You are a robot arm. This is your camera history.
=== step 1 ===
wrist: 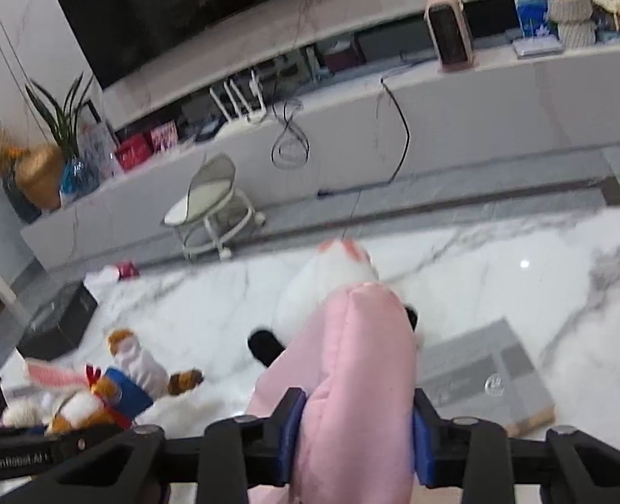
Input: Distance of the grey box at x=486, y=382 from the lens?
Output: 9.6in.
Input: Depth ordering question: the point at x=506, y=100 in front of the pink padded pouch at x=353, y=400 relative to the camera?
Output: Nope.
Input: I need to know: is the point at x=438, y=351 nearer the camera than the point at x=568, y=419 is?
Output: Nope.
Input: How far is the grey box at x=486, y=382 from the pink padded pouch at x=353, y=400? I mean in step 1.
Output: 6.6in.
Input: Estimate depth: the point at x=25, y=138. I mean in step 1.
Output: 84.8in.
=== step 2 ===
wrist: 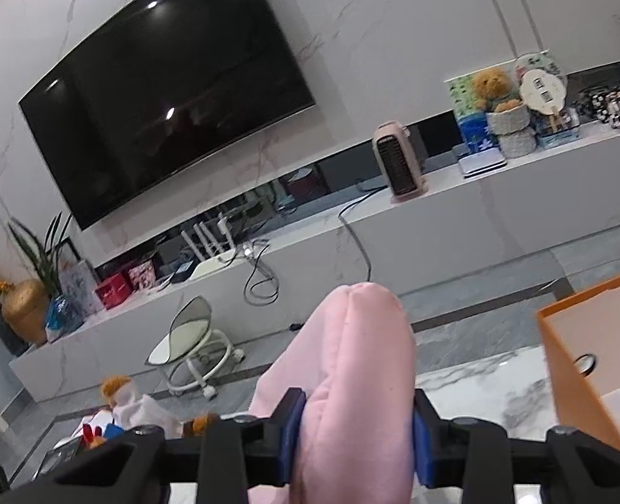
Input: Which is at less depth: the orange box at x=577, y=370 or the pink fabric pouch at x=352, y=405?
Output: The pink fabric pouch.
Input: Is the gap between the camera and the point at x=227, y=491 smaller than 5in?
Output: Yep.
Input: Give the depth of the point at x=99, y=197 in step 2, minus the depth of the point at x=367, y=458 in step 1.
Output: 67.3in.
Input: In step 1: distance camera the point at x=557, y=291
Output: 11.7in.
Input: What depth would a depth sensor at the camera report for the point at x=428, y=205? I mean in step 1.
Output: 49.8in.
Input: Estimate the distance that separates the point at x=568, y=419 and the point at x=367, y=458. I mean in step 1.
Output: 7.1in.
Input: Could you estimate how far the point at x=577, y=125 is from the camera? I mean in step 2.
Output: 48.6in.
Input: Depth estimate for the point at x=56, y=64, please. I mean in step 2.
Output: 63.2in.
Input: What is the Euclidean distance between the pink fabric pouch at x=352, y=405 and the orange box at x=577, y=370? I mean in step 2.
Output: 7.5in.
